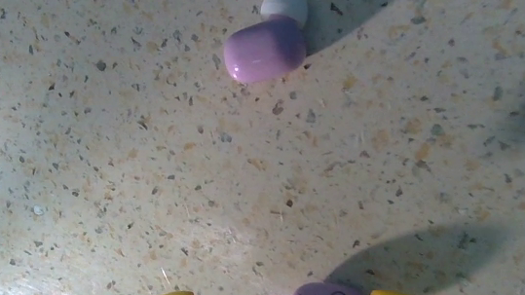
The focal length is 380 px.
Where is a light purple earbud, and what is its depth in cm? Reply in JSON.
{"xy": [265, 51], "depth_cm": 9.3}
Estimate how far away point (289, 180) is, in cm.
11.1
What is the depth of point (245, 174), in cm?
11.5
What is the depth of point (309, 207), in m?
0.110
